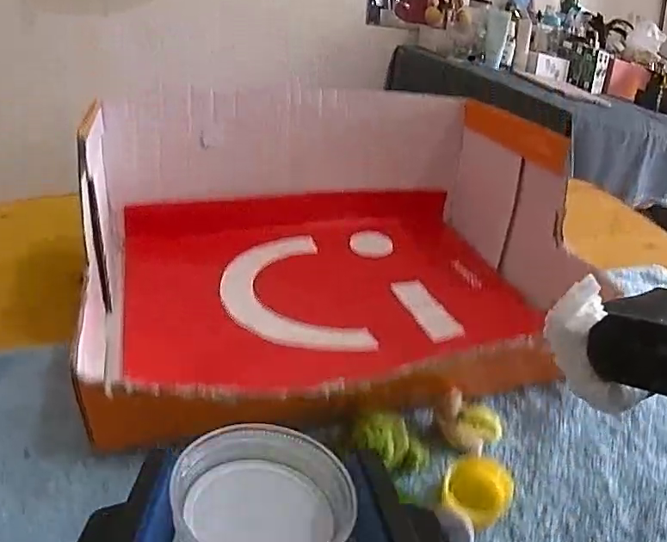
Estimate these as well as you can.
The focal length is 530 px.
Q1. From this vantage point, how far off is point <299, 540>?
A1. The camera is 11.1 cm from point <299, 540>.

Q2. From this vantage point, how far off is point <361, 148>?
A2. The camera is 39.9 cm from point <361, 148>.

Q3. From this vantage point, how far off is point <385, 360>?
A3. The camera is 27.5 cm from point <385, 360>.

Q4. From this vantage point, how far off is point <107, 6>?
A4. The camera is 107.2 cm from point <107, 6>.

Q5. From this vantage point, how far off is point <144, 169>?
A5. The camera is 35.1 cm from point <144, 169>.

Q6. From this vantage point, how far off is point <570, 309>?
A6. The camera is 14.3 cm from point <570, 309>.

